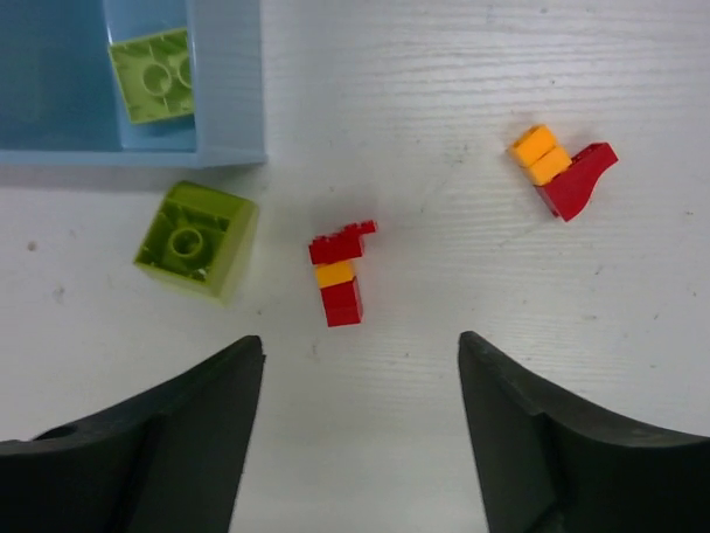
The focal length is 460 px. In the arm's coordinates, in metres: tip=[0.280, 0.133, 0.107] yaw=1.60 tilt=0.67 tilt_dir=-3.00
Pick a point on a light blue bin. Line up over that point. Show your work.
Light blue bin: pixel (63, 116)
Going straight down, the gripper lands at: (380, 287)
Error right in the picture ≈ -0.122 m
Error up in the picture ≈ 0.079 m
Picture right, in the arm's axes = (cos(yaw), sin(yaw)) = (cos(1.60), sin(1.60)) = (-0.029, 1.000)
Picture up, in the arm's axes = (-sin(yaw), cos(yaw)) = (-1.000, -0.029)
Move = error right × picture right + error up × picture up = -0.122 × (-0.029, 1.000) + 0.079 × (-1.000, -0.029) = (-0.075, -0.124) m
New position = tip + move = (0.280, 0.133) + (-0.075, -0.124) = (0.205, 0.009) m
Distance to move = √((-0.075)² + (-0.124)²) = 0.145 m
Lined up before moving (within 0.02 m)? 0.145 ≥ 0.02, so no
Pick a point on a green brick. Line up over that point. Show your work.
Green brick: pixel (195, 248)
Going straight down, the gripper lands at: (380, 287)
Error right in the picture ≈ -0.075 m
Error up in the picture ≈ 0.024 m
Picture right, in the arm's axes = (cos(yaw), sin(yaw)) = (cos(1.60), sin(1.60)) = (-0.029, 1.000)
Picture up, in the arm's axes = (-sin(yaw), cos(yaw)) = (-1.000, -0.029)
Move = error right × picture right + error up × picture up = -0.075 × (-0.029, 1.000) + 0.024 × (-1.000, -0.029) = (-0.022, -0.076) m
New position = tip + move = (0.280, 0.133) + (-0.022, -0.076) = (0.258, 0.057) m
Distance to move = √((-0.022)² + (-0.076)²) = 0.079 m
Lined up before moving (within 0.02 m)? 0.079 ≥ 0.02, so no
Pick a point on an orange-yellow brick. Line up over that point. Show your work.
Orange-yellow brick: pixel (335, 274)
Going straight down, the gripper lands at: (380, 287)
Error right in the picture ≈ -0.019 m
Error up in the picture ≈ 0.010 m
Picture right, in the arm's axes = (cos(yaw), sin(yaw)) = (cos(1.60), sin(1.60)) = (-0.029, 1.000)
Picture up, in the arm's axes = (-sin(yaw), cos(yaw)) = (-1.000, -0.029)
Move = error right × picture right + error up × picture up = -0.019 × (-0.029, 1.000) + 0.010 × (-1.000, -0.029) = (-0.009, -0.019) m
New position = tip + move = (0.280, 0.133) + (-0.009, -0.019) = (0.271, 0.114) m
Distance to move = √((-0.009)² + (-0.019)²) = 0.021 m
Lined up before moving (within 0.02 m)? 0.021 ≥ 0.02, so no
